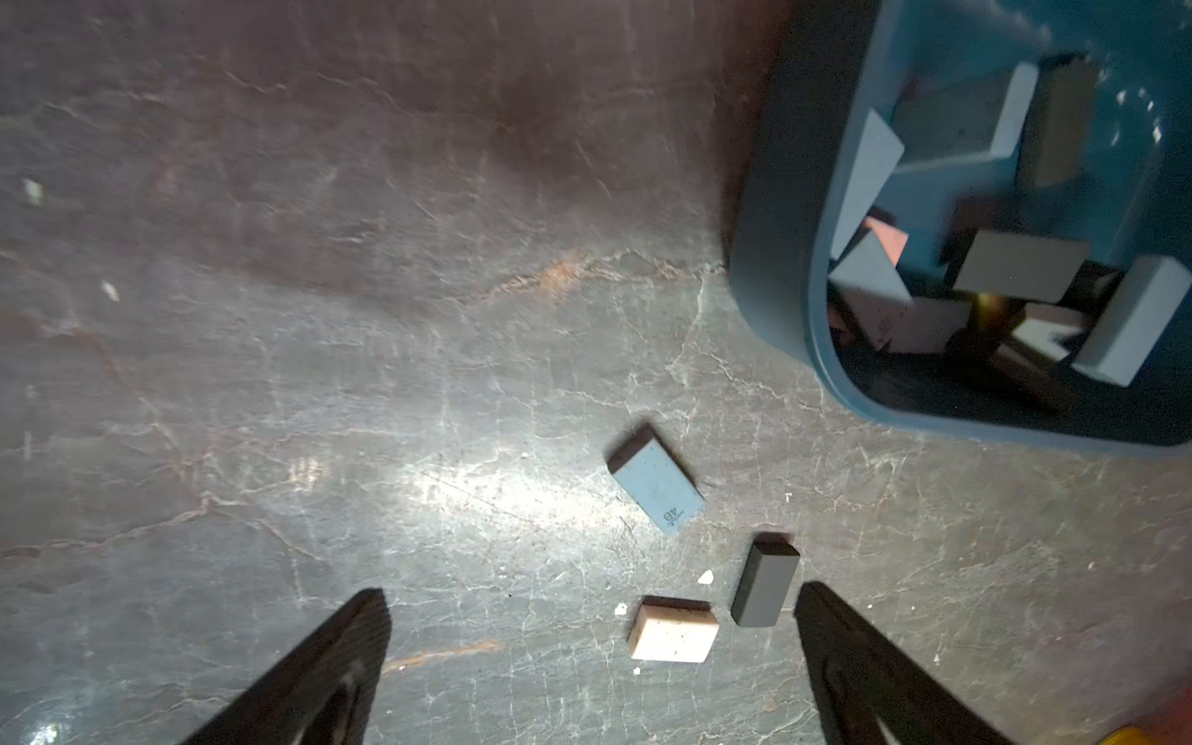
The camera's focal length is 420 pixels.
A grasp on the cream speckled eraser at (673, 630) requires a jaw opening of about 2.8cm.
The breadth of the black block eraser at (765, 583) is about 2.7cm.
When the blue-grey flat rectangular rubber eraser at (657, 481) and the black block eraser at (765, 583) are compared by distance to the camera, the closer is the blue-grey flat rectangular rubber eraser.
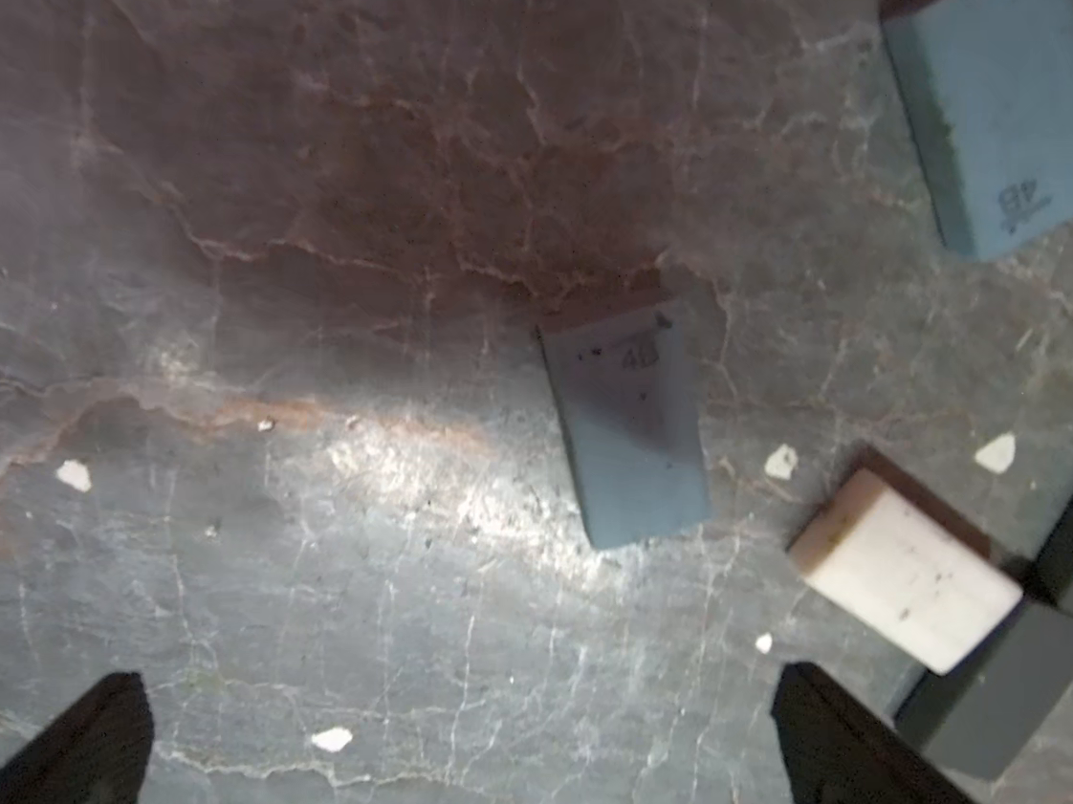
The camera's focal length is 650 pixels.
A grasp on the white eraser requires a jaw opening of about 2.5cm.
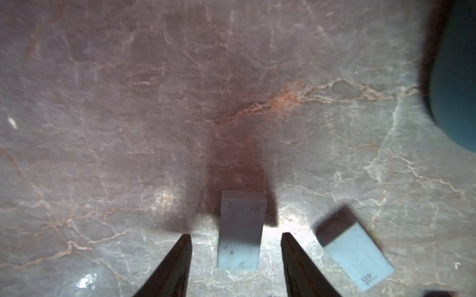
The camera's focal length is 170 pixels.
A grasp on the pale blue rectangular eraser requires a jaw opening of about 2.4cm.
